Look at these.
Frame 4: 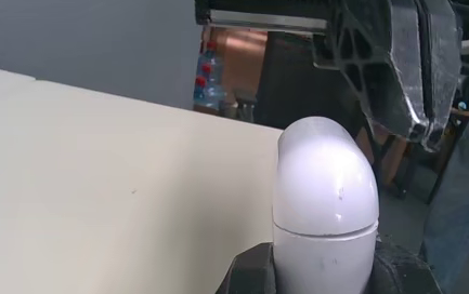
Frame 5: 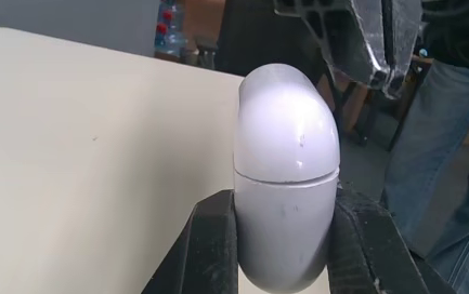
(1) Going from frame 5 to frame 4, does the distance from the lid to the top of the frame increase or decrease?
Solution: increase
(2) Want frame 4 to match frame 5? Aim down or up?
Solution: down
